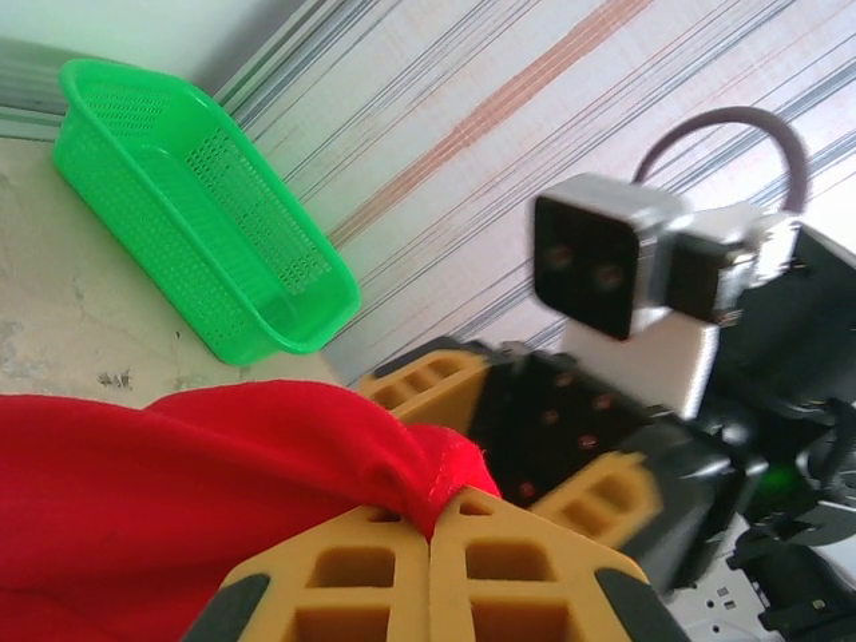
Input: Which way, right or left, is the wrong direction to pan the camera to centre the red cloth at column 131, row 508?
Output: right
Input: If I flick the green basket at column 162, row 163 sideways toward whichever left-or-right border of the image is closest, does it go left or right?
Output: left
